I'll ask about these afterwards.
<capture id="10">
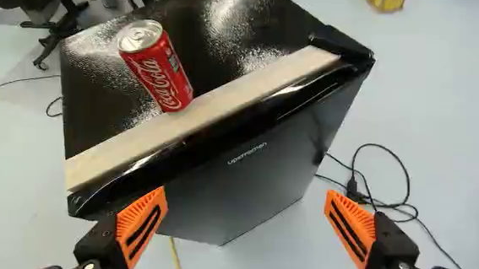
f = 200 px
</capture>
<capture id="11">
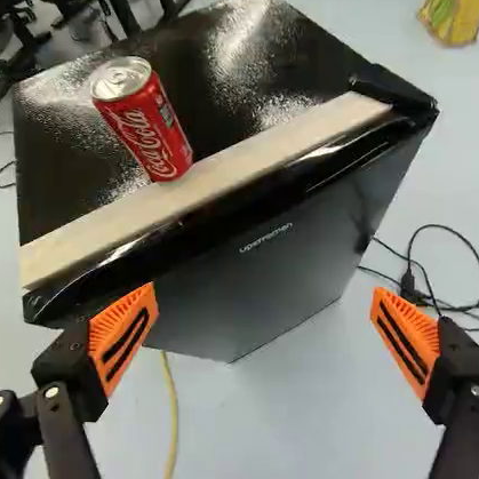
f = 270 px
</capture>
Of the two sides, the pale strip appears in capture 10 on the left.
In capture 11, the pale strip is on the left.
